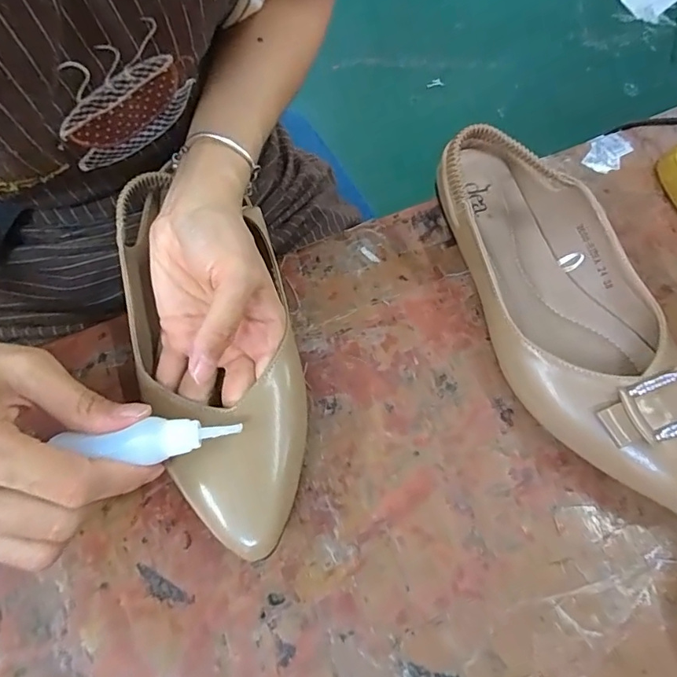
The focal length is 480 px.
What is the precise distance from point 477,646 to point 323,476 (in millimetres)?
105

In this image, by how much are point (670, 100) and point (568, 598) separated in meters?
1.579

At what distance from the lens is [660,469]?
0.241 meters

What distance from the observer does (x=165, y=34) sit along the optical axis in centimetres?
22.7

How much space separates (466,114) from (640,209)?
1.293 metres

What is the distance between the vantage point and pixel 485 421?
0.281 metres

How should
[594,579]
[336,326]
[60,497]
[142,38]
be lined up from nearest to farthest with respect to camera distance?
[60,497], [142,38], [594,579], [336,326]

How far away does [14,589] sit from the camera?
254 mm

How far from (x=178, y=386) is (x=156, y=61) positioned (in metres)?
0.171

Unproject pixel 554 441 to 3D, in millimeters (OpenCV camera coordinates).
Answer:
(120, 55, 274)

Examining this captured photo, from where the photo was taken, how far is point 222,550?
258 millimetres

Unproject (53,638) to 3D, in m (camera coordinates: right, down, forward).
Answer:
(-0.138, 0.144, 0.245)

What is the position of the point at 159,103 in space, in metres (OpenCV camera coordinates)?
(-0.104, -0.137, 0.267)

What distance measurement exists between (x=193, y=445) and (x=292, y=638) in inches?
4.12

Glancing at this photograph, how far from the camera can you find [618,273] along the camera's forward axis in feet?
0.929

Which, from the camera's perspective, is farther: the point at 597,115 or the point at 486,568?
the point at 597,115

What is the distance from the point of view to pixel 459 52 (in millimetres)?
1523

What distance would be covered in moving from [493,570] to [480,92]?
5.141 ft

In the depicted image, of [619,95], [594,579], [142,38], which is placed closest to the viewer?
[142,38]

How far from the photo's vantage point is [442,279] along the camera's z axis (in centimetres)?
31.7

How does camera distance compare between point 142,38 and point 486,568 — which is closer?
point 142,38

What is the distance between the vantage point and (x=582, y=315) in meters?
0.294
